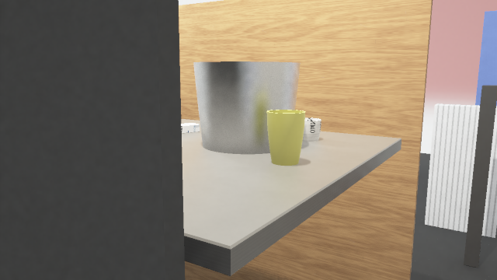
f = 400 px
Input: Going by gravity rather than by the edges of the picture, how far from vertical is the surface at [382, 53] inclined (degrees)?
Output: 0
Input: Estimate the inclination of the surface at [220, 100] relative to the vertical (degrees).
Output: 5
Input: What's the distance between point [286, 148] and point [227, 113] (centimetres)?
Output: 15
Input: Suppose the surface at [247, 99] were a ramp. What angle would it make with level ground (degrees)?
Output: 85
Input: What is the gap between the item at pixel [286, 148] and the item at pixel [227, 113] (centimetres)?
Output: 4
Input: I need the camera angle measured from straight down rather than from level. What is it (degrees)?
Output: 80
